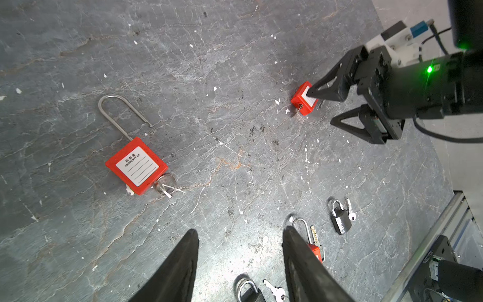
how much do we shift the wrist sideways to center the fingers on the small silver key @ x=353, y=216
[cm] Use a full sentence. Compared with the fingertips, the small silver key @ x=353, y=216 sits off to the side by 20.8 centimeters to the right.
fingers to the red padlock @ x=306, y=103 how far
[cm] Use a full sentence. The Euclidean distance from the gripper fingertips to the red padlock @ x=306, y=103 is 25.9 centimeters.
Would the gripper still be short of the small silver key @ x=353, y=216 after advancing 12 centimeters in the direction it points? yes
